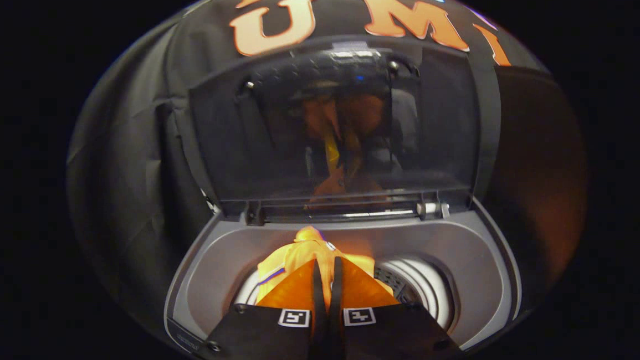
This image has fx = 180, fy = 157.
1. Estimate how far from the lens the spot at (346, 163) is.
1) 13.0 centimeters
2) 7.9 centimeters
3) 21.2 centimeters
3
2. At what distance from the camera does the spot at (411, 310) appear?
1) 17.8 centimeters
2) 9.7 centimeters
3) 5.3 centimeters
3
3. How far back from the lens is the spot at (371, 243)?
1) 20.2 centimeters
2) 10.9 centimeters
3) 5.9 centimeters
1
4. distance camera the spot at (356, 228)
1) 9.6 centimeters
2) 4.7 centimeters
3) 40.0 centimeters
4) 19.6 centimeters
4
